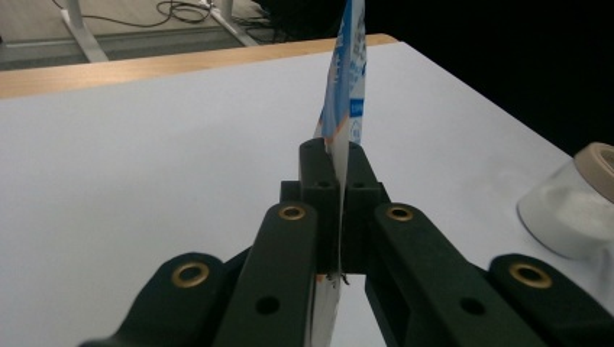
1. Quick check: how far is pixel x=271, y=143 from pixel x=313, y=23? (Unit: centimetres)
About 171.4 centimetres.
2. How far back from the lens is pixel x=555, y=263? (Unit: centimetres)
About 31.0 centimetres.
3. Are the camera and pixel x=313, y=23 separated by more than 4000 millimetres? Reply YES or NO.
NO.
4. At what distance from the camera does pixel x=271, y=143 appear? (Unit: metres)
About 0.305 metres.
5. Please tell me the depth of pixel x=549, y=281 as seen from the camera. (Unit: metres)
About 0.058 metres.
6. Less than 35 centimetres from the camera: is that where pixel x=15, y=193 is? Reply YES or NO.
YES.
